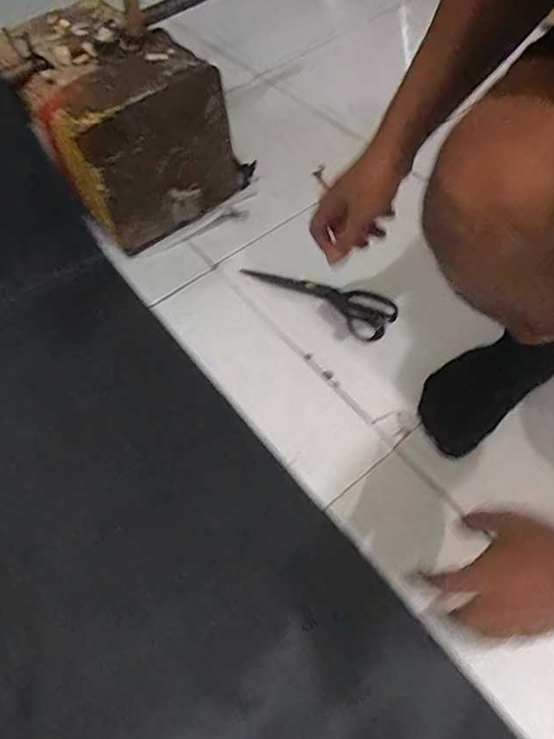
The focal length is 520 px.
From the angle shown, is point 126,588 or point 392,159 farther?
point 126,588

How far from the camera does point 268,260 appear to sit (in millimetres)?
816

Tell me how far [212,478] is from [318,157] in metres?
0.597

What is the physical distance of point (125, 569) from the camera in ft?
2.324

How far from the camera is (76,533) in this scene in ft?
2.316

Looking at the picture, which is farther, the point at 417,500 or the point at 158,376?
the point at 158,376

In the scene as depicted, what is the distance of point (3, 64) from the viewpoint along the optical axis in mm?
701

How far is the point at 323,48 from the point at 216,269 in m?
0.664

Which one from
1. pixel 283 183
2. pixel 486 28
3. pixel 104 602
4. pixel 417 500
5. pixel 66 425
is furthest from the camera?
pixel 283 183

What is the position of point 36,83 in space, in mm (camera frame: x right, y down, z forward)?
(-327, -388, 683)

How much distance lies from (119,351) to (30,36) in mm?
481

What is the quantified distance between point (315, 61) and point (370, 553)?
40.04 inches

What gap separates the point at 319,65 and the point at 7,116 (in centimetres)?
69.4

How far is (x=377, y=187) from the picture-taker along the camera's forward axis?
49.3cm

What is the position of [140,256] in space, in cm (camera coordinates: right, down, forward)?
(-21.7, -18.1, 82.1)

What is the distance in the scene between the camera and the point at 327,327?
742 millimetres

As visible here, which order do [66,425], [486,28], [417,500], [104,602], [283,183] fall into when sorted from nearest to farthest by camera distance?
[486,28] < [417,500] < [104,602] < [66,425] < [283,183]

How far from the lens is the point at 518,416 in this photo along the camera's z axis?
64.5 centimetres

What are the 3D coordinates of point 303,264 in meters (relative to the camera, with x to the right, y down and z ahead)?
(0.042, -0.163, 0.798)

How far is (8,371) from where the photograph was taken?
2.438 ft

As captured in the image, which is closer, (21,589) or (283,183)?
(21,589)

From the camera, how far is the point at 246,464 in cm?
80.0

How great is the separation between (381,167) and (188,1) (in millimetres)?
554
